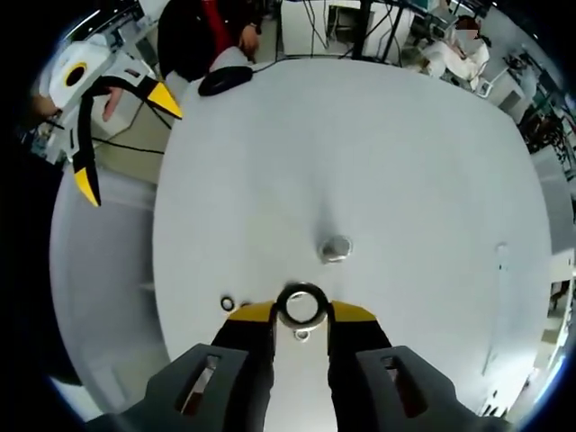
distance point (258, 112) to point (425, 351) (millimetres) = 432
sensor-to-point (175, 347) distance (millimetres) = 186
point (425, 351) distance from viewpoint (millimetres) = 171
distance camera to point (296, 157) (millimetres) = 239
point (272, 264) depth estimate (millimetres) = 210
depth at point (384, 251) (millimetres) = 207
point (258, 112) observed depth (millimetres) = 260
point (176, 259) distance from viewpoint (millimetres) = 215
